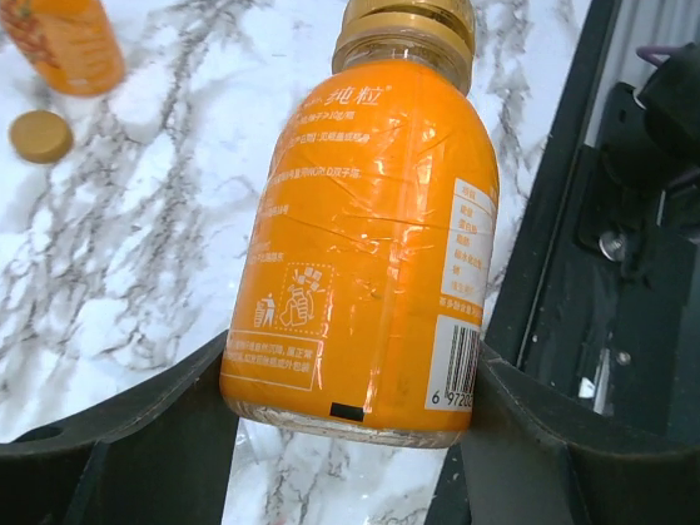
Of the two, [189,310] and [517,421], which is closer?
[517,421]

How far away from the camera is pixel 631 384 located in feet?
1.232

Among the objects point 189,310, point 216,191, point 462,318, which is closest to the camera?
point 462,318

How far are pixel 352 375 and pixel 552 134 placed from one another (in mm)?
438

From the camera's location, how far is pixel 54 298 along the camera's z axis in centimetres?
34.2

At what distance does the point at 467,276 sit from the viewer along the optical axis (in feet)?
0.355

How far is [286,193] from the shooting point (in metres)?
0.112

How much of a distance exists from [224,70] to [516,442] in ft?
1.393

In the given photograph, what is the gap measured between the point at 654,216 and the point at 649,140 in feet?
0.255

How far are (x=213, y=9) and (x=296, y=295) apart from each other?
0.440 meters

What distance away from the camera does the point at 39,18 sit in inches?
13.28

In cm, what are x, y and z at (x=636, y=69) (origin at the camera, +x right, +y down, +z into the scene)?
(30.3, -20.4, 50.9)

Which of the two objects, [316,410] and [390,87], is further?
[390,87]

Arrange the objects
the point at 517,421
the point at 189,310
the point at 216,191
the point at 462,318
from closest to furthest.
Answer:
the point at 517,421
the point at 462,318
the point at 189,310
the point at 216,191

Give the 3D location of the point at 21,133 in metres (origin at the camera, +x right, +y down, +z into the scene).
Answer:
(-0.241, -0.095, 0.371)

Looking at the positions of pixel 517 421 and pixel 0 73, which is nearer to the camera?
pixel 517 421

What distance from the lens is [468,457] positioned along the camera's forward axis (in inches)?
4.73

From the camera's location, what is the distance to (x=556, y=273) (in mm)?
408

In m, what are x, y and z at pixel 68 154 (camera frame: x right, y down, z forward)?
(-0.214, -0.082, 0.382)

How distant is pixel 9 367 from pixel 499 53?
491 millimetres

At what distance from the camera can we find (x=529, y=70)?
0.486 meters

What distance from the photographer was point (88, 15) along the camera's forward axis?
1.148ft

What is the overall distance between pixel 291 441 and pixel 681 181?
1.389 ft
